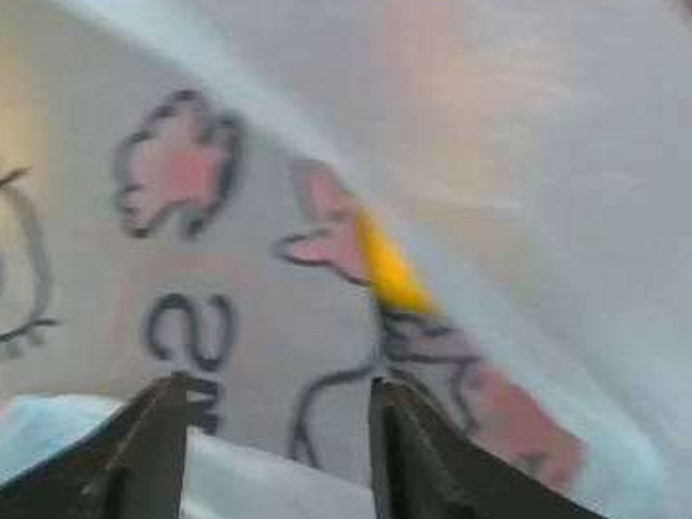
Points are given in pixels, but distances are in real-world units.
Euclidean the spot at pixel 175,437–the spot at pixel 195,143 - 119 millimeters
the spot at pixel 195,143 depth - 227 millimeters
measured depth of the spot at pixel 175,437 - 130 millimeters
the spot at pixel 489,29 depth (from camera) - 339 millimeters
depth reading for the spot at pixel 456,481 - 95 millimeters
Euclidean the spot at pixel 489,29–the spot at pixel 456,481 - 279 millimeters
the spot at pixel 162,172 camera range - 226 millimeters
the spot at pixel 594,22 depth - 348 millimeters
